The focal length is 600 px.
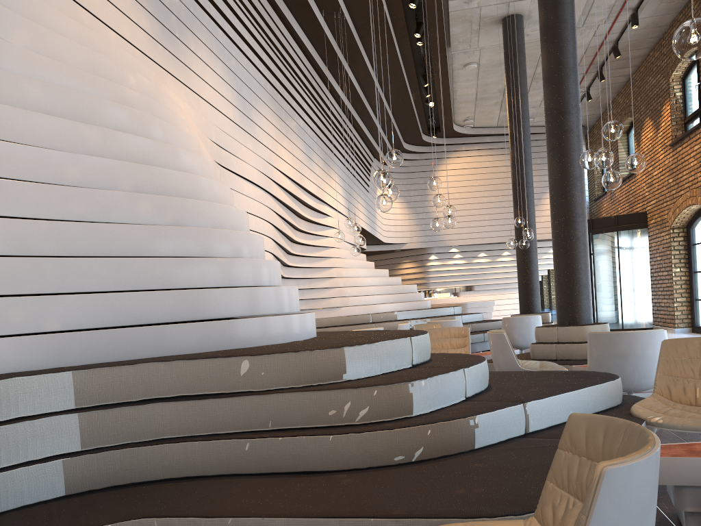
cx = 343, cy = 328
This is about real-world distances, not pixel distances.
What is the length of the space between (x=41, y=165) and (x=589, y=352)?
402cm

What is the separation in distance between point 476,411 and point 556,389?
72 centimetres

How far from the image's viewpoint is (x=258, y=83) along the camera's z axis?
23.2ft

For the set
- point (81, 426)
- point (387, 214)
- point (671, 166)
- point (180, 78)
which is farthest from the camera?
point (387, 214)

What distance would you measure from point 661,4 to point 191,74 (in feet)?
32.4

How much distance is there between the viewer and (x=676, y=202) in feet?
40.0

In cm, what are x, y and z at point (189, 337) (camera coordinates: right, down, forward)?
(-80, 5, 313)

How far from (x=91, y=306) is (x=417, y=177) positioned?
658 inches

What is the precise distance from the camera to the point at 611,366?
462 cm

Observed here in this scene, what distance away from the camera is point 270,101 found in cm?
750

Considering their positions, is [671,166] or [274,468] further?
[671,166]

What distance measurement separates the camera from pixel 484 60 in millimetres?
13019

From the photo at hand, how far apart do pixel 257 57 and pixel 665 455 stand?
6.47 m

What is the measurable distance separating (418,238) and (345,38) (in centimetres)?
907

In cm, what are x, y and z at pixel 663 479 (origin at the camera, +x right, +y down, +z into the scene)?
(136, 64, 257)

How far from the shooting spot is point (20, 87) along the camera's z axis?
2928 mm

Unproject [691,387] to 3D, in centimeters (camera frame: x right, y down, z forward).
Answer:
(206, 35, 358)

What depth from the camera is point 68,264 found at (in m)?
2.91

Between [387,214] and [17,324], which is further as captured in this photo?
[387,214]

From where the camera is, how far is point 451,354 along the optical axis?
396 cm

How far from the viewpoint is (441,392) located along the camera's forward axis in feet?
9.86

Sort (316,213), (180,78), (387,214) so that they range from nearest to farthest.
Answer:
1. (180,78)
2. (316,213)
3. (387,214)

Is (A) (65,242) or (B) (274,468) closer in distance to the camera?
(B) (274,468)
